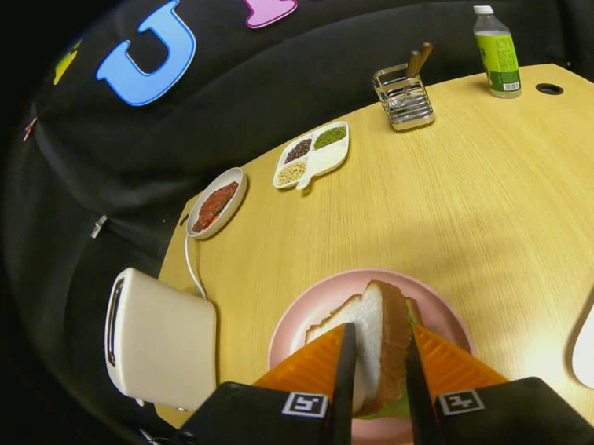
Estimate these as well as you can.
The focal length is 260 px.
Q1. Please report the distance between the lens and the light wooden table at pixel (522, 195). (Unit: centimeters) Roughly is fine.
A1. 18 centimeters.

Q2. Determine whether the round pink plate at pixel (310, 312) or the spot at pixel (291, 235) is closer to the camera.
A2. The round pink plate at pixel (310, 312).

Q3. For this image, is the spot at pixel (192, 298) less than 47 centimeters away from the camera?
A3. Yes.

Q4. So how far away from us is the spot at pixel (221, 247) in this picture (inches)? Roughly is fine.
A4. 18 inches.

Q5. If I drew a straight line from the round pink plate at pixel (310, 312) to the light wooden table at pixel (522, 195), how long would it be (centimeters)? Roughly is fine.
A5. 26 centimeters.

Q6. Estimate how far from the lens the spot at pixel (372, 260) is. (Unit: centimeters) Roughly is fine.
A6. 25 centimeters.

